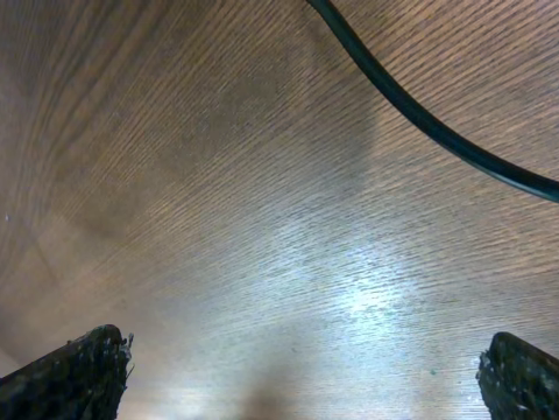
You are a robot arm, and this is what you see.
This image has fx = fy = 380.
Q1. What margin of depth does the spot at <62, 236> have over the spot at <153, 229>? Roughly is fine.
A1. Around 8 centimetres, I think.

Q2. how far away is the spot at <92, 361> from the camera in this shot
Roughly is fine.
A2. About 8 centimetres from the camera.

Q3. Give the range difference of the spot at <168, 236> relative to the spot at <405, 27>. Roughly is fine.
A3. About 15 centimetres further away.

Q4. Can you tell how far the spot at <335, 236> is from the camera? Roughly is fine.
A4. Roughly 19 centimetres from the viewpoint.

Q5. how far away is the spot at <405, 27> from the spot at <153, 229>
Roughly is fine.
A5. I get 21 centimetres.

